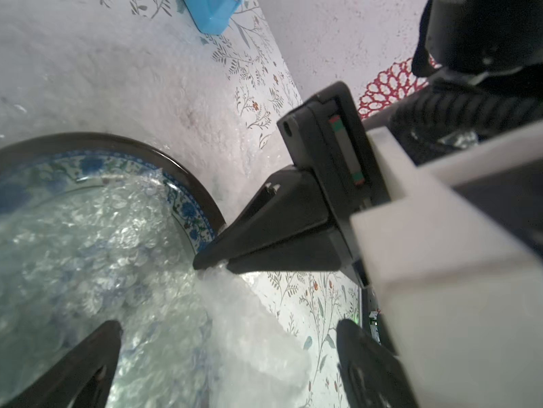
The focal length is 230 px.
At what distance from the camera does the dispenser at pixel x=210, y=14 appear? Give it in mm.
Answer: Roughly 242 millimetres from the viewpoint.
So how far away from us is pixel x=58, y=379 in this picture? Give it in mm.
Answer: It's 57 millimetres away.
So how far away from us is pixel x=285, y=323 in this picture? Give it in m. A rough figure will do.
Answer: Pixel x=285, y=323 sits about 0.25 metres away.
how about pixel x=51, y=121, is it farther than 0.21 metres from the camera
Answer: No
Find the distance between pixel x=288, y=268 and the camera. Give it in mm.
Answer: Around 123 millimetres.
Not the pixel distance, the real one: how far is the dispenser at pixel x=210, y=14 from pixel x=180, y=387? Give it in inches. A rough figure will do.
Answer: Just about 12 inches.
